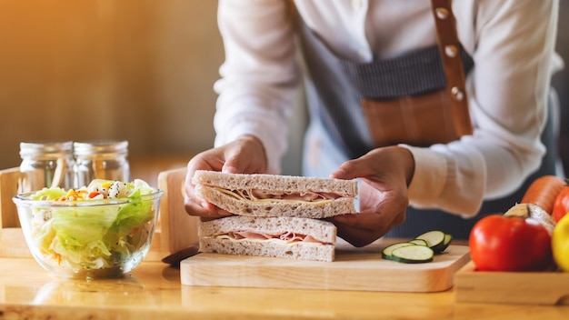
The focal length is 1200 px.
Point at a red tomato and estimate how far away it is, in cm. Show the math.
Location: (510, 245)
Edges: (468, 240), (551, 249)
Size in pixels = sqrt((551 - 468)^2 + (249 - 240)^2) = 83 px
Physical size ≈ 7.6 cm
Distance from the camera = focal length * physical size / size in pixels = 1200 * 7.6 / 83 = 109.9 cm
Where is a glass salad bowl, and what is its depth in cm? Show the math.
Location: (89, 227)
Edges: (24, 233), (156, 220)
Size in pixels = sqrt((156 - 24)^2 + (233 - 220)^2) = 133 px
Physical size ≈ 13.4 cm
Distance from the camera = focal length * physical size / size in pixels = 1200 * 13.4 / 133 = 120.9 cm
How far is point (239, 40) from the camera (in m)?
1.645
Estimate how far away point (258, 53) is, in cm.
164.5
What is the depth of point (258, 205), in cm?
122.5
